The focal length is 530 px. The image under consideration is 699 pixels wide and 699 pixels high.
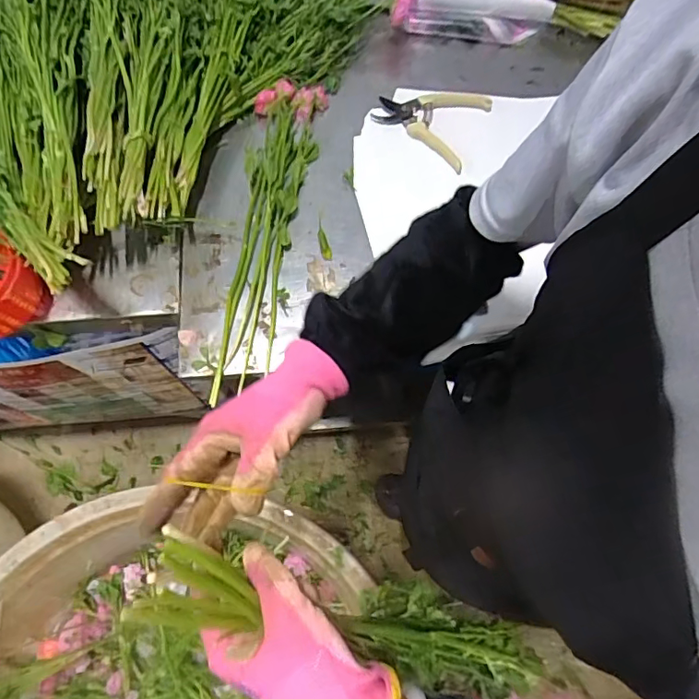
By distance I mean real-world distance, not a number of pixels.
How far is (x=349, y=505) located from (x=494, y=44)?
1.073 meters

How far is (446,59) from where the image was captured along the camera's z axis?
87.8cm

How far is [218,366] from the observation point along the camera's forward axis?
2.182 feet

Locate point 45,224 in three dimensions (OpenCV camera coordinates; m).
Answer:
(-0.367, -0.151, 0.637)

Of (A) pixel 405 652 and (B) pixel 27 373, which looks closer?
(A) pixel 405 652

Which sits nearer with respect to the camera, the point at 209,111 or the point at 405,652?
the point at 405,652

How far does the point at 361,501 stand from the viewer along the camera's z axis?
1.387 m

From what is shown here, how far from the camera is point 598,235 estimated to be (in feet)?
0.928

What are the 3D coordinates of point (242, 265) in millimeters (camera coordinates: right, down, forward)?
(-144, -114, 714)

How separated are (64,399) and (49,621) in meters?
0.390

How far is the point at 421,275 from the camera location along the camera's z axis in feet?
1.364

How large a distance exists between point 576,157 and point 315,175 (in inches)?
21.09

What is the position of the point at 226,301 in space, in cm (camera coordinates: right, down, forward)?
(-16.4, -6.5, 70.5)

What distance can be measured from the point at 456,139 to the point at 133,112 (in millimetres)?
458

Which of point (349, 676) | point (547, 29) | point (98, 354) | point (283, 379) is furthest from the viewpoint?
point (547, 29)

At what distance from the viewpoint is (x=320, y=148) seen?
0.796 m

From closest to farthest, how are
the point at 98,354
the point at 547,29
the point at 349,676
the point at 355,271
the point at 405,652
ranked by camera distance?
the point at 349,676
the point at 405,652
the point at 355,271
the point at 98,354
the point at 547,29

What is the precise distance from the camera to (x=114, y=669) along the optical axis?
0.934m

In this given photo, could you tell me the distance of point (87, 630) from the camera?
928 millimetres

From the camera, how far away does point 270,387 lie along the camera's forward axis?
374 mm

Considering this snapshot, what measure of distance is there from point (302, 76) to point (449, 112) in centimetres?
23.3

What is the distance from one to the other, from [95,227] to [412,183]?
44.2 centimetres

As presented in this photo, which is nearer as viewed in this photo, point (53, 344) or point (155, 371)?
point (53, 344)
